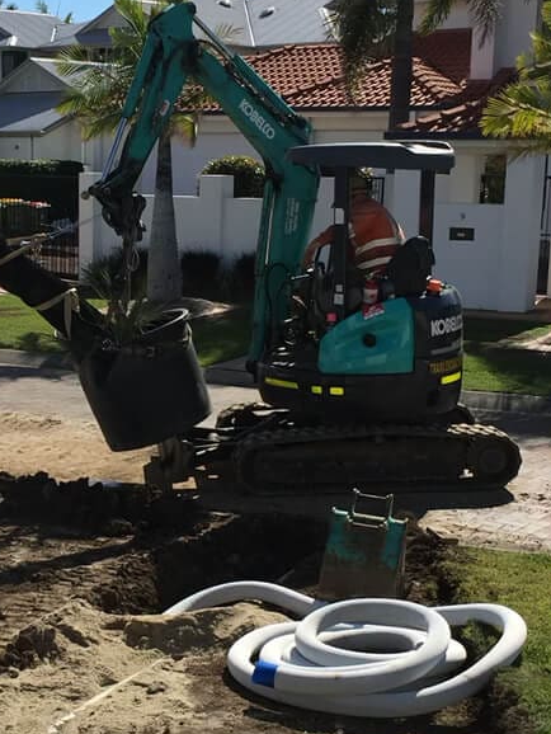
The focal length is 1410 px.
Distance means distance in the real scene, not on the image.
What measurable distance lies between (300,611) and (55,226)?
2922 centimetres

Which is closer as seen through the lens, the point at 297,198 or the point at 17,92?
the point at 297,198

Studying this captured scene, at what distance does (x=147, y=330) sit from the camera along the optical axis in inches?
422

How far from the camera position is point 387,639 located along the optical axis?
24.6 ft

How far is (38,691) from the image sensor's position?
7.10 m

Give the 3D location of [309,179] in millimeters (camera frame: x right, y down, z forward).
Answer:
(260, -1496, 11469)

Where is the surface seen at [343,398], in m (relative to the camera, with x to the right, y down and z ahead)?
(0.52, 0.24, 10.98)

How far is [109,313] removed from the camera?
10.8 m

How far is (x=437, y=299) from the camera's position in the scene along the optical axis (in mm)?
11065

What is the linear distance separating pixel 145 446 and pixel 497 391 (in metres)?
6.54

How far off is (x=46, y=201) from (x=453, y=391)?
31.0 m

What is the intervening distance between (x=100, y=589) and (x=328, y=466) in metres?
2.90

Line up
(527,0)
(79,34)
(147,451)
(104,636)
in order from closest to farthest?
(104,636) < (147,451) < (527,0) < (79,34)

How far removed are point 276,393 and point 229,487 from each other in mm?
843

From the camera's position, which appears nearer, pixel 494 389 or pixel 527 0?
pixel 494 389

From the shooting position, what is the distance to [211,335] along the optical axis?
20.6 meters

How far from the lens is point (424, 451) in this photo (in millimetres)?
11369

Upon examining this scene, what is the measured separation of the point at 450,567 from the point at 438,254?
13747 mm

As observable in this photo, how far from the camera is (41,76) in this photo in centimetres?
5584

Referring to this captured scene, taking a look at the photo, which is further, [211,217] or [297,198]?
[211,217]

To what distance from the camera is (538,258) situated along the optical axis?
80.2 feet

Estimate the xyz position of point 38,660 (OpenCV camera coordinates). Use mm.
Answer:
(-1282, 1595, 7481)

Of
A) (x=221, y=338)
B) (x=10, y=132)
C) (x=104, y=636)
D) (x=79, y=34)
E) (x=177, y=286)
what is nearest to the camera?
(x=104, y=636)
